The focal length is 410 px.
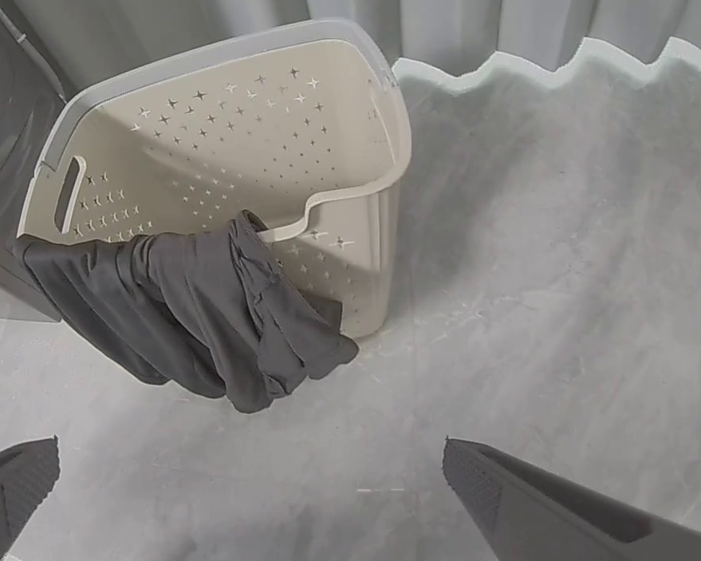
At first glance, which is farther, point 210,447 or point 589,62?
point 589,62

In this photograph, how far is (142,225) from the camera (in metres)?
0.55

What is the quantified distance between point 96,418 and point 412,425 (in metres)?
0.49

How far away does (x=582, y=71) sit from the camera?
821 mm

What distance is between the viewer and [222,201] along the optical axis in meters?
0.64

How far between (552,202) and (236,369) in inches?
22.66

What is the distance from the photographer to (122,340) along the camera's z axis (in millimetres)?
403

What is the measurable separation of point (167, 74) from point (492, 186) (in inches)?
21.65

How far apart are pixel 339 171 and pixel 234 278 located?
0.34 m

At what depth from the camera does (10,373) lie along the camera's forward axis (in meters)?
0.63

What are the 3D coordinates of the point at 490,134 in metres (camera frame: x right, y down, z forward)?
(0.274, -0.268, 0.764)

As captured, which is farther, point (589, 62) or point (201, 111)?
point (589, 62)

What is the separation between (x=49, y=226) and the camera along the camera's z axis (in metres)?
0.36

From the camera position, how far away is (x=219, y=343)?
14.98 inches

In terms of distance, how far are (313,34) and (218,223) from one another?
0.39m

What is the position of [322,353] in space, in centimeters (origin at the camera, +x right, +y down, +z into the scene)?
(-2.3, 6.5, 36.9)

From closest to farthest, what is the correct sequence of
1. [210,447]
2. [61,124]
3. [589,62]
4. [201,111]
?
[61,124]
[201,111]
[210,447]
[589,62]

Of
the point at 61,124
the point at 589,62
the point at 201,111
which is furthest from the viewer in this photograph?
the point at 589,62

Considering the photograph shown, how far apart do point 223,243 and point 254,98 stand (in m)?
0.26

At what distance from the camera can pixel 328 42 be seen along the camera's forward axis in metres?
0.42

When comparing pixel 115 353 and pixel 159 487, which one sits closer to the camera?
pixel 115 353

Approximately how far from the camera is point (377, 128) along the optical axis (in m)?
0.44

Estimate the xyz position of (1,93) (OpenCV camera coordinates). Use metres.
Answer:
(-0.545, -0.297, 0.465)
